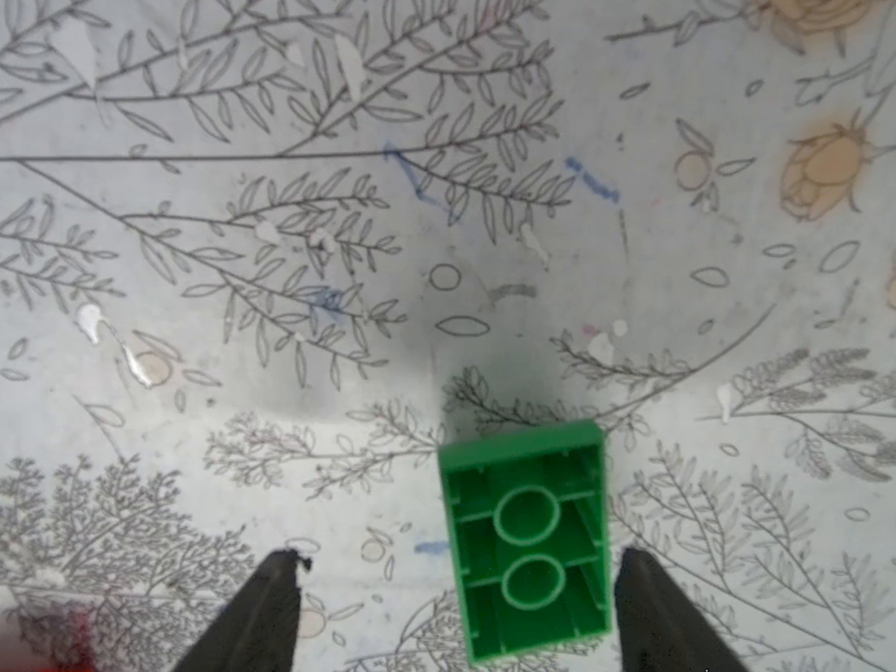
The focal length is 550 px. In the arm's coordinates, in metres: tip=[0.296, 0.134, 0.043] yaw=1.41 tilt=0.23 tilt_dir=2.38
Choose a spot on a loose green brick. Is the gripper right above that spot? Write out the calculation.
Loose green brick: at (525, 543)
Where the gripper would land: (453, 532)
Offset right in the image ≈ 0.014 m
Offset up in the image ≈ -0.003 m
Image right, in the arm's axes = (cos(yaw), sin(yaw)) = (cos(1.41), sin(1.41)) = (0.160, 0.987)
Image up, in the arm's axes = (-sin(yaw), cos(yaw)) = (-0.987, 0.160)
Move = offset right × image right + offset up × image up = 0.014 × (0.160, 0.987) + (-0.003) × (-0.987, 0.160) = (0.005, 0.013) m
Goal = tip + move = (0.296, 0.134) + (0.005, 0.013) = (0.301, 0.147) m
Distance to move = √(0.005² + 0.013²) = 0.014 m
Lined up (within 0.02 m)? 0.014 < 0.02, so yes
